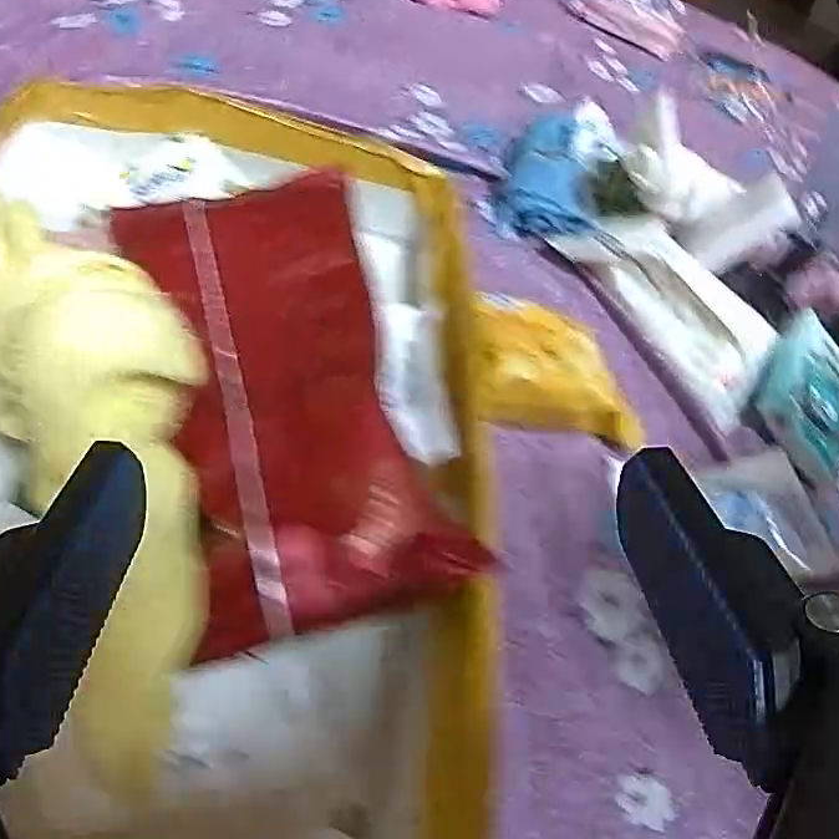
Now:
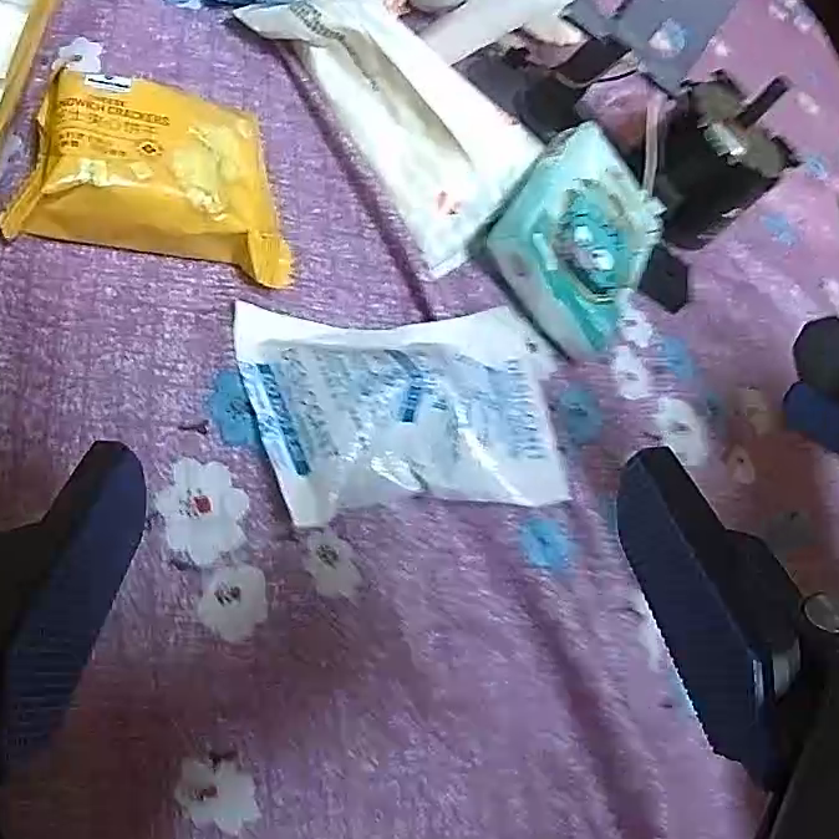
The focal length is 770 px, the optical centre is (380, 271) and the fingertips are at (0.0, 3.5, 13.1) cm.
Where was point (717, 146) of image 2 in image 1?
out of view
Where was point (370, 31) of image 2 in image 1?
[661, 255]
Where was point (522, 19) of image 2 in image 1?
[759, 236]
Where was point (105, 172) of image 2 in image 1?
[528, 369]
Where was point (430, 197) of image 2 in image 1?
[711, 375]
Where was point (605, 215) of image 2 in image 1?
[828, 377]
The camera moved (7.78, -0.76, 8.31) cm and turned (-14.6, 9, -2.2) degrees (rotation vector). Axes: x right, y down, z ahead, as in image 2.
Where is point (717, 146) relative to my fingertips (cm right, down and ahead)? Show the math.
Same point in image 1: out of view, so can't triangulate
Depth ≈ 28.6 cm
Right of the camera ≈ 13.6 cm
Down from the camera ≈ -5.0 cm
Offset = (right, down, depth) − fingertips = (13.6, -5.0, 28.6) − (0.0, 3.5, 13.1) = (13.6, -8.5, 15.5) cm
Between the fingers? no
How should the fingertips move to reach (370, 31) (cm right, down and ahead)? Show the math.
Same point in image 1: (661, 255)
Lens distortion: too large to triangulate
Depth ≈ 24.5 cm
Right of the camera ≈ -0.3 cm
Down from the camera ≈ -7.9 cm
Offset = (right, down, depth) − fingertips = (-0.3, -7.9, 24.5) − (0.0, 3.5, 13.1) = (-0.3, -11.4, 11.4) cm
Between the fingers? no
